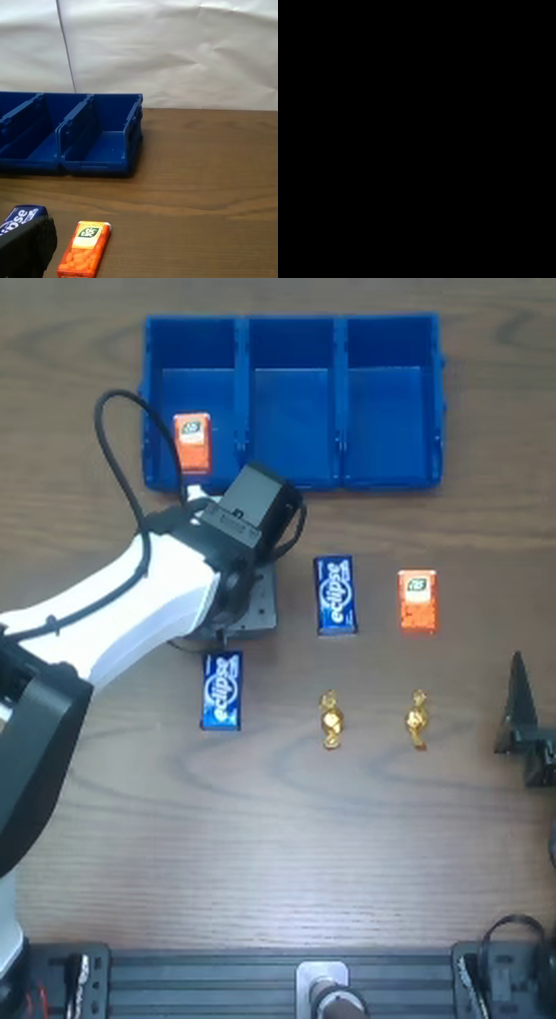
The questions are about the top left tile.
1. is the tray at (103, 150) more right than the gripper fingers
No
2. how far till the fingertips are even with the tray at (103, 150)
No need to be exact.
Approximately 0.31 m.
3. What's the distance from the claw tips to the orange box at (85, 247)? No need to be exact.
It measures 0.21 m.
